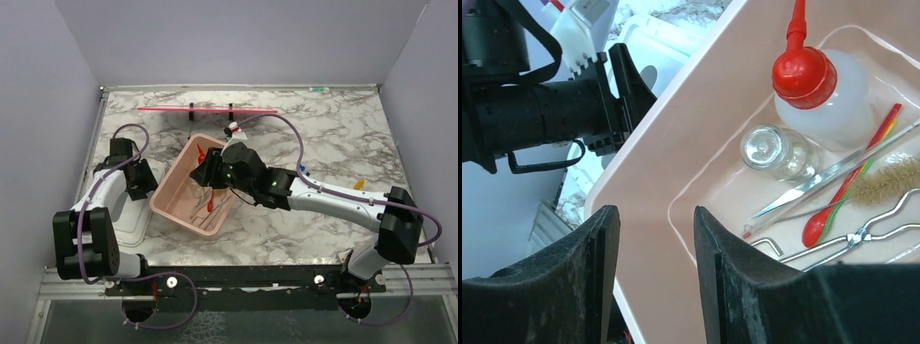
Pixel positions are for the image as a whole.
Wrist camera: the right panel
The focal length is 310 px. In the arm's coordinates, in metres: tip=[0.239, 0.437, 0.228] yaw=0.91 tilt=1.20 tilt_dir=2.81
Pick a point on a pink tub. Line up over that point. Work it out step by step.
Pink tub: pixel (661, 165)
Spot straight below the gripper: (799, 224)
Offset right in the image ≈ -0.087 m
Offset up in the image ≈ 0.055 m
Image right, in the arm's axes = (cos(yaw), sin(yaw)) = (cos(0.91), sin(0.91)) = (0.614, 0.790)
Image up, in the arm's axes = (-sin(yaw), cos(yaw)) = (-0.790, 0.614)
Move = offset right × image right + offset up × image up = -0.087 × (0.614, 0.790) + 0.055 × (-0.790, 0.614) = (-0.097, -0.035) m
New position = tip + move = (0.239, 0.437) + (-0.097, -0.035) = (0.142, 0.402) m
Length of the move = √((-0.097)² + (-0.035)²) = 0.103 m
Lined up to begin with (within 0.02 m)? 0.103 ≥ 0.02, so no
